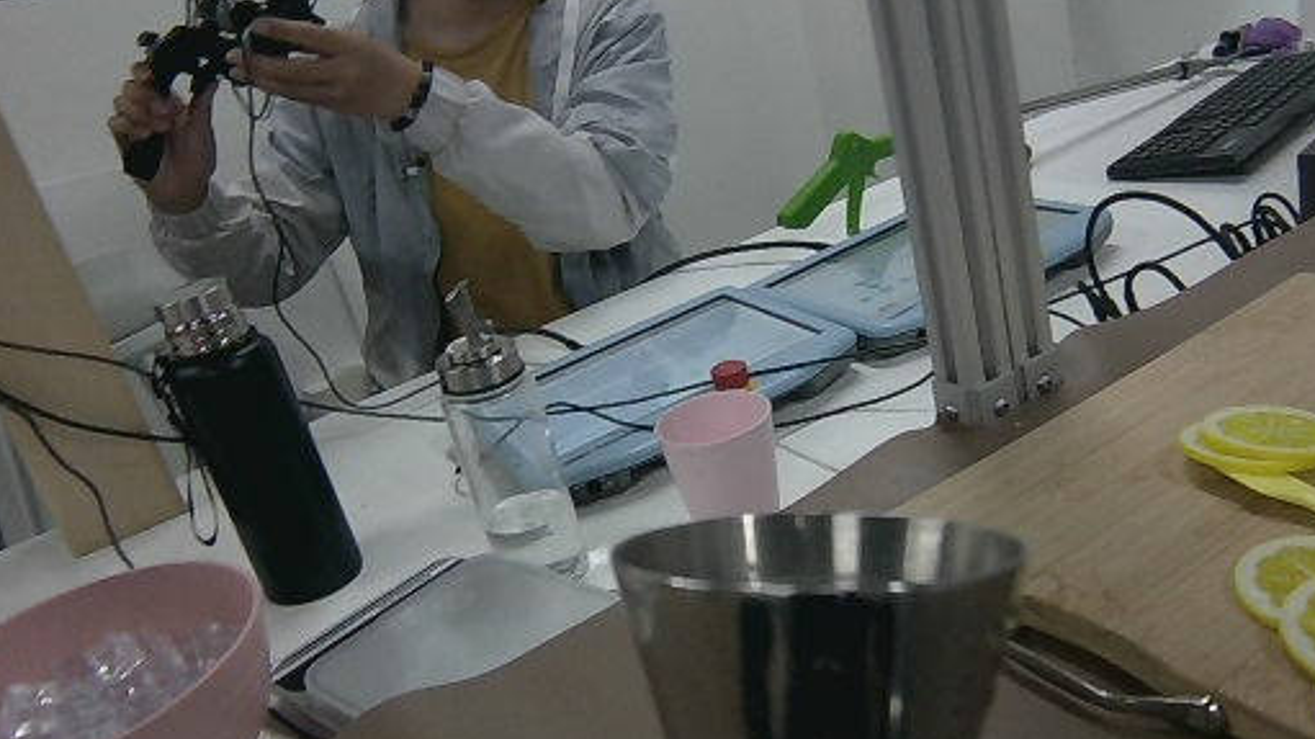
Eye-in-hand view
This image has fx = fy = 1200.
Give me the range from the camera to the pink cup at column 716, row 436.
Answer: 79.2 cm
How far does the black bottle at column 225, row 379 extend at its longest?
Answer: 22.7 cm
